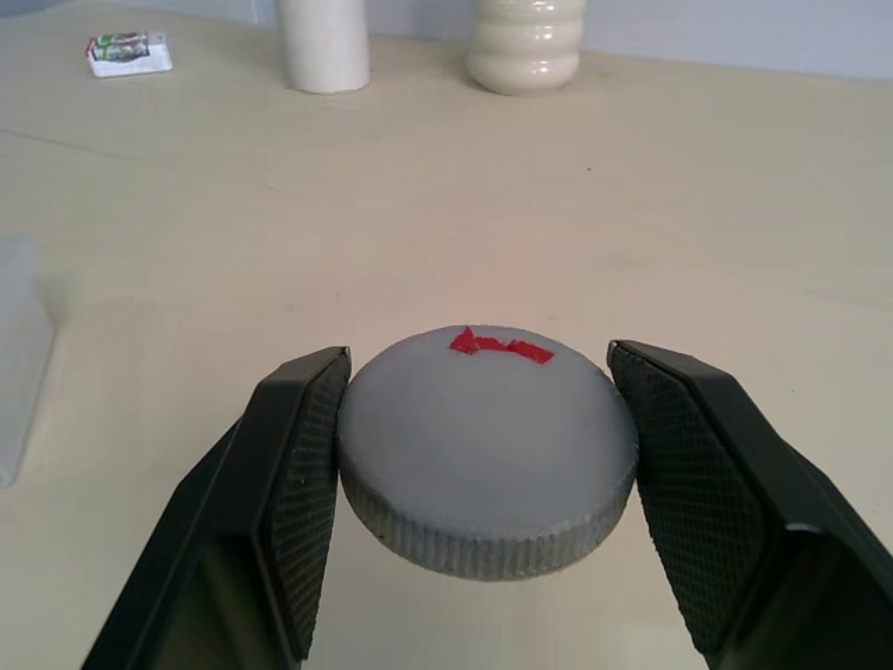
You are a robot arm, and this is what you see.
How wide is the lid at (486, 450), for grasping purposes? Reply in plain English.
That'd be about 45 millimetres.
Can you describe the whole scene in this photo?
A black gripper holds a round grey lid with ridged sides and a red mark on top, above a pale tabletop. At the back are a white cylindrical object, a glossy cream object with rounded bands, and a small white item with coloured printing. Part of a pale translucent object shows at the left edge.
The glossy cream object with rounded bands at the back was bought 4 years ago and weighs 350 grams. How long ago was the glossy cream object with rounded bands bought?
It was bought 4 years ago.
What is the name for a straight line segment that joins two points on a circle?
A chord
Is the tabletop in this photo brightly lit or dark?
Bright
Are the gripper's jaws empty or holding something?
The jaws are holding something between them.
